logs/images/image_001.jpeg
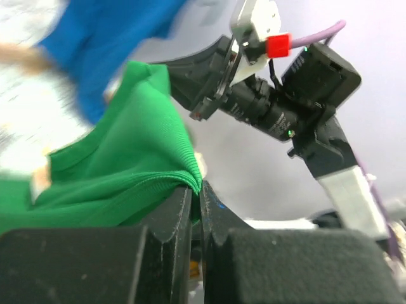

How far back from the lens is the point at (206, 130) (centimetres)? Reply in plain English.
Along the camera's viewing axis, the point at (206, 130) is 75.8 centimeters out.
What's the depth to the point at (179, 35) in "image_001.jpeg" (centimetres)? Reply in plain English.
Along the camera's viewing axis, the point at (179, 35) in "image_001.jpeg" is 68.6 centimeters out.
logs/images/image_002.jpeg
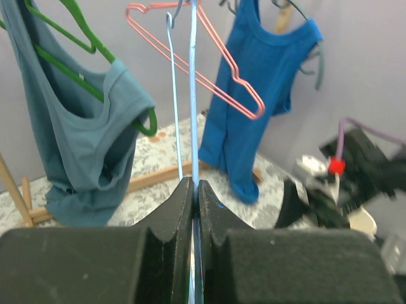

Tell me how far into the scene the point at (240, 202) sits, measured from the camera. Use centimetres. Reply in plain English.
The depth of the point at (240, 202) is 70.2 centimeters.
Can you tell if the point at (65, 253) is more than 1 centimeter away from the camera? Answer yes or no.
Yes
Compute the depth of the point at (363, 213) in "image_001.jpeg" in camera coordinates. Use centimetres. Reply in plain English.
From the lens, the point at (363, 213) in "image_001.jpeg" is about 37.5 centimeters away.
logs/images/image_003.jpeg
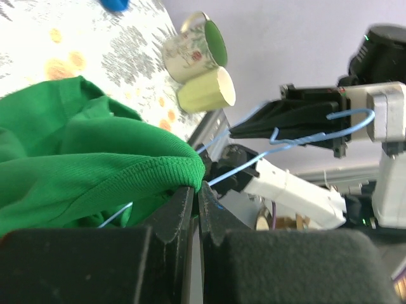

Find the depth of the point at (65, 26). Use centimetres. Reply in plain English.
The depth of the point at (65, 26) is 34.9 centimeters.
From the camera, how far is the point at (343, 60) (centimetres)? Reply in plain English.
The point at (343, 60) appears at a camera distance of 57.0 centimeters.
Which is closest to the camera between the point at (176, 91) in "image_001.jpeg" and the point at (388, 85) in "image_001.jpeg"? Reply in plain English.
Of the point at (176, 91) in "image_001.jpeg" and the point at (388, 85) in "image_001.jpeg", the camera is closer to the point at (176, 91) in "image_001.jpeg".
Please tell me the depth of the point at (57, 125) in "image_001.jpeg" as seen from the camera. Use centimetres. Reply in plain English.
The estimated depth of the point at (57, 125) in "image_001.jpeg" from the camera is 54.3 centimeters.
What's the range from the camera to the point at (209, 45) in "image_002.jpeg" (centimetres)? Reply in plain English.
From where the picture was taken, the point at (209, 45) in "image_002.jpeg" is about 87.3 centimeters away.
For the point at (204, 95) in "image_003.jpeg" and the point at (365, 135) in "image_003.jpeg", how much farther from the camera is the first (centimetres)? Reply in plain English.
The depth offset of the point at (204, 95) in "image_003.jpeg" relative to the point at (365, 135) in "image_003.jpeg" is 27.1 centimeters.
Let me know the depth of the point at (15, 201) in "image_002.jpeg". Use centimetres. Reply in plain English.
The z-distance from the camera to the point at (15, 201) in "image_002.jpeg" is 50.7 centimeters.
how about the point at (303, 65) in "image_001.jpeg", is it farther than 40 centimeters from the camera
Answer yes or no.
No
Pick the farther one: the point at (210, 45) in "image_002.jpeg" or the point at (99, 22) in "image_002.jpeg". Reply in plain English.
In terms of distance to the camera, between the point at (210, 45) in "image_002.jpeg" and the point at (99, 22) in "image_002.jpeg" the larger belongs to the point at (210, 45) in "image_002.jpeg".
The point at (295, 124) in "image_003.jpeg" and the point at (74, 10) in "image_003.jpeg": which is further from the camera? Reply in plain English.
In terms of distance to the camera, between the point at (295, 124) in "image_003.jpeg" and the point at (74, 10) in "image_003.jpeg" the larger belongs to the point at (74, 10) in "image_003.jpeg".
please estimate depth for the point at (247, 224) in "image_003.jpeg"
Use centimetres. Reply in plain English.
The depth of the point at (247, 224) in "image_003.jpeg" is 79.2 centimeters.
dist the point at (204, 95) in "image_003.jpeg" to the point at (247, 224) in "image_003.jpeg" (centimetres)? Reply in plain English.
The segment joining the point at (204, 95) in "image_003.jpeg" and the point at (247, 224) in "image_003.jpeg" has a length of 46.3 centimeters.
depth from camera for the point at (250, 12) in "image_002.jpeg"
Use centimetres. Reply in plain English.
The estimated depth of the point at (250, 12) in "image_002.jpeg" from the camera is 58.3 centimeters.
